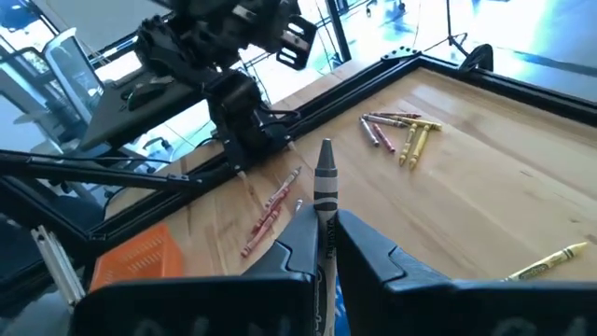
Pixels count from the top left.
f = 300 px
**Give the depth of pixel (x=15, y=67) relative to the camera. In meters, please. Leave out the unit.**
2.17

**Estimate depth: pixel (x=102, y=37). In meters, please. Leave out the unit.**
2.36

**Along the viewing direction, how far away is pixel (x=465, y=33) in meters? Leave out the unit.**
2.37

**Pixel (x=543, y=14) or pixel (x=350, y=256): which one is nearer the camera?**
pixel (x=350, y=256)

